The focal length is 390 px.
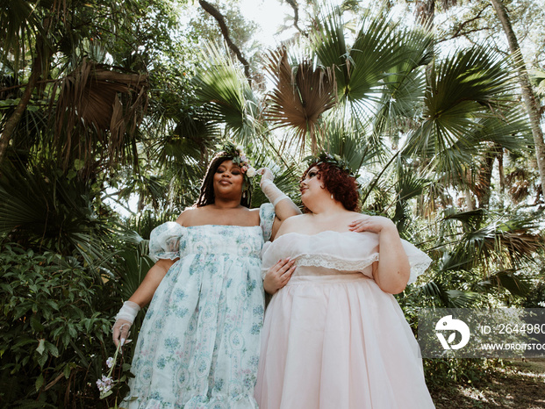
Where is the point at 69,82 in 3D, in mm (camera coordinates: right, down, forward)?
(-1742, -1045, 3401)

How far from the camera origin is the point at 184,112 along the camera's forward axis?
4.60 metres

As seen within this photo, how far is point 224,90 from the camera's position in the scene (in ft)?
14.2

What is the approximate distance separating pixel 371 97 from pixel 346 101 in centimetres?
27

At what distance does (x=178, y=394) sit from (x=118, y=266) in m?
1.70

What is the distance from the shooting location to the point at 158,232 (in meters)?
2.29

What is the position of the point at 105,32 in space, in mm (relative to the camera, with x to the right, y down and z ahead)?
(-1830, -1894, 4337)

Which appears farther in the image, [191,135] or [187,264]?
[191,135]

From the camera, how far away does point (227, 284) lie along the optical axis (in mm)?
2028

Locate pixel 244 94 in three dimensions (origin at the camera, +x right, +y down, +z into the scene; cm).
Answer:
(-32, -127, 452)

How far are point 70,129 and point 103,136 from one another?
24.0 inches

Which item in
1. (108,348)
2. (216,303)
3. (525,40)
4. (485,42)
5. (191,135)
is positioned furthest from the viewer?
(525,40)

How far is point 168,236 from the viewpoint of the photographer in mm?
2261

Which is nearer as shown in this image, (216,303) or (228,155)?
(216,303)

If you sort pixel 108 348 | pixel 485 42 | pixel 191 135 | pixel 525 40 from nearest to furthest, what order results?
1. pixel 108 348
2. pixel 485 42
3. pixel 191 135
4. pixel 525 40

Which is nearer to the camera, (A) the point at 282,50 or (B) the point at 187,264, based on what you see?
(B) the point at 187,264

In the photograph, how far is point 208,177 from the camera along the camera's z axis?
259cm

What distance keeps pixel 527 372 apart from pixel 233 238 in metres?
8.41

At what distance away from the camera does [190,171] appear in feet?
15.9

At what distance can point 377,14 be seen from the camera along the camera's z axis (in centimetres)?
370

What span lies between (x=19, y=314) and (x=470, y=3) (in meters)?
14.5

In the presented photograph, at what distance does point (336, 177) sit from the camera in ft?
7.29

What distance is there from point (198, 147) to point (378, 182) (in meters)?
2.66
